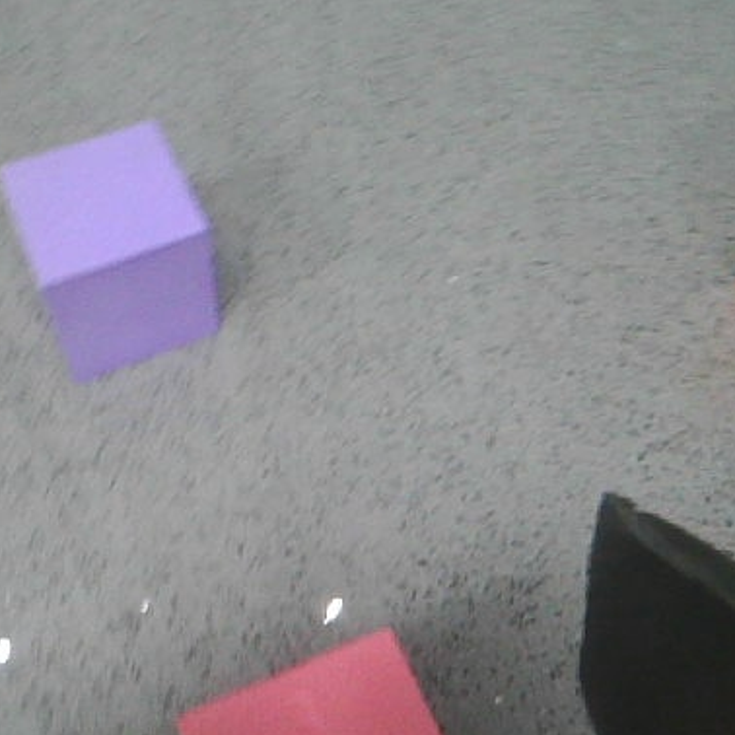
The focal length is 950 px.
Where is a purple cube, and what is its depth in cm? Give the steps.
Position in the image: (113, 226)
Endpoints: (82, 143), (159, 353)
Size in pixels = √((159 − 82)² + (353 − 143)²) = 224 px
Actual size ≈ 8.4 cm
Distance from the camera = focal length × actual size ÷ size in pixels = 950 × 8.4 ÷ 224 = 35.6 cm
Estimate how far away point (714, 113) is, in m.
0.436
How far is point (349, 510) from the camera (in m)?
0.332
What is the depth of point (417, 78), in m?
0.460
